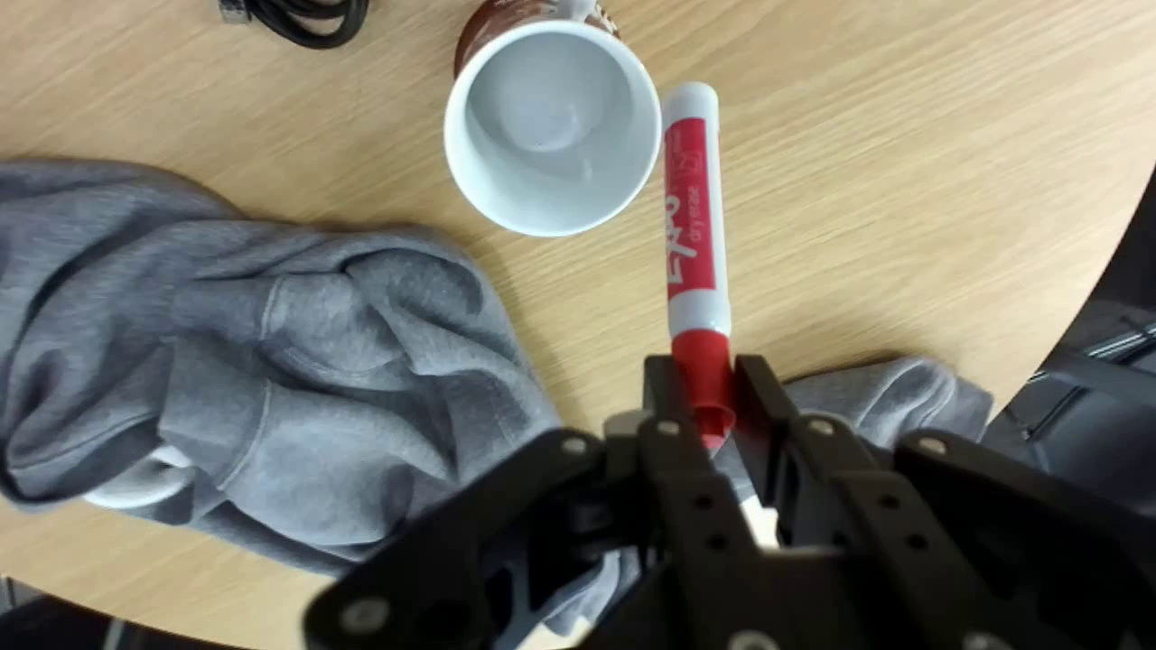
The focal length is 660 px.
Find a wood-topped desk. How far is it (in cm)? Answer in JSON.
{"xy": [948, 180], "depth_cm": 41.9}
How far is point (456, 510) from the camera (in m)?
0.102
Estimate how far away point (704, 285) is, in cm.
17.0
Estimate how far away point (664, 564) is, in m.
0.092
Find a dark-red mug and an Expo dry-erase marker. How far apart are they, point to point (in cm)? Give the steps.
Dark-red mug: pixel (561, 180), depth ≈ 34.3 cm
Expo dry-erase marker: pixel (696, 272), depth ≈ 17.1 cm
Offset in the image plane ≈ 7.4 cm
Depth offset = 34.3 - 17.1 = 17.2 cm
Straight-line distance = √(offset in the image plane² + depth offset²) = √(7.4² + 17.2²) = 18.7 cm
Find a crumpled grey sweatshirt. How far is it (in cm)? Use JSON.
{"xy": [342, 407], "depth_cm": 36.9}
